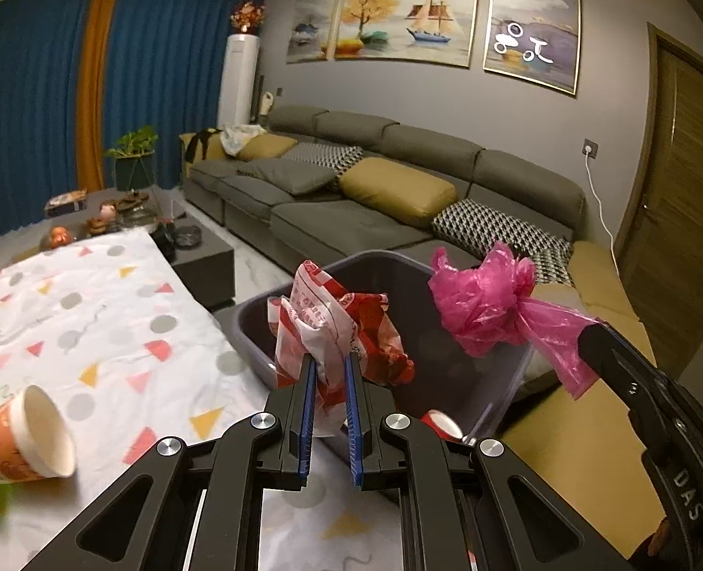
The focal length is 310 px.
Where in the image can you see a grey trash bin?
[254,320]

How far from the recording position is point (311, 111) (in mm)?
2190

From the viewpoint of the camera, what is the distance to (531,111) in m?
1.31

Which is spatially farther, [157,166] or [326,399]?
[157,166]

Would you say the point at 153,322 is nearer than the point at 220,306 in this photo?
Yes

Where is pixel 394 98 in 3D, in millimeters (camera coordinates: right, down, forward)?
(320, -1306, 1850)

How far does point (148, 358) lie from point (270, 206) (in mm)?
1352

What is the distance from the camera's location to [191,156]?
2.14 meters

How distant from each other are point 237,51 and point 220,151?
117.9cm

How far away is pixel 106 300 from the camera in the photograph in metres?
0.29

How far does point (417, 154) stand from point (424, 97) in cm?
47.4

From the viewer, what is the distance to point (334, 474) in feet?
0.63

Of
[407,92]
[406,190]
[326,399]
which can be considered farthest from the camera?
[407,92]

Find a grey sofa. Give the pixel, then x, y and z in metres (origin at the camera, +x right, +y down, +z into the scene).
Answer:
[356, 209], at (0.031, -0.406, 1.599)

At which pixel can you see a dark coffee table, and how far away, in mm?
[194,255], 879 mm

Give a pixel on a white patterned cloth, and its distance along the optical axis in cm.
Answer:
[84,310], 26.0 cm

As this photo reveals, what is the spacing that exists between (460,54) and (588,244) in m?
1.35

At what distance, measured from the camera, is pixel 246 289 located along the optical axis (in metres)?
1.43

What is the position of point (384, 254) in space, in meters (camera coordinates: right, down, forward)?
(0.041, -0.039, 0.378)

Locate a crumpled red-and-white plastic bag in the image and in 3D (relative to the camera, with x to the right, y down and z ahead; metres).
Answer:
[335, 320], at (-0.006, 0.013, 0.116)

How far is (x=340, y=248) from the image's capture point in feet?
4.04

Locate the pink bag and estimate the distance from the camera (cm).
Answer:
[485, 300], 14.2 cm

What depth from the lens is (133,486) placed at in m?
0.04
